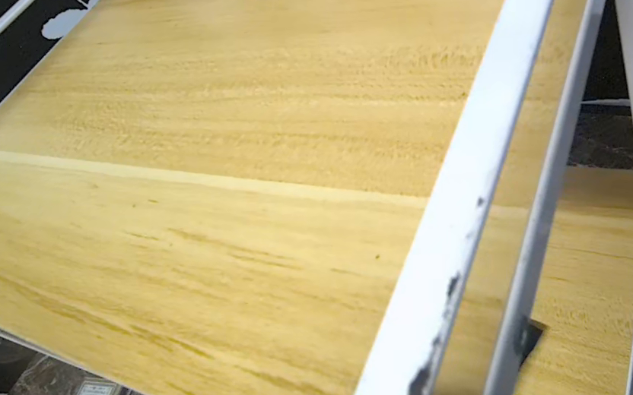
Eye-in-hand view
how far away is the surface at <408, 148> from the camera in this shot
Maybe 136 mm.
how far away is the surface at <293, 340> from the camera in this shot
Maybe 124 mm.
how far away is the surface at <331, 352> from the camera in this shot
Maybe 116 mm.
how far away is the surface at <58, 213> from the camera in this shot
Maybe 210 mm.
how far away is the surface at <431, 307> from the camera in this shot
Maybe 80 mm.
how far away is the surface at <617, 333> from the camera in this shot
Maybe 233 mm.
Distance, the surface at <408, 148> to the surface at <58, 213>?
About 136 mm, straight-line.
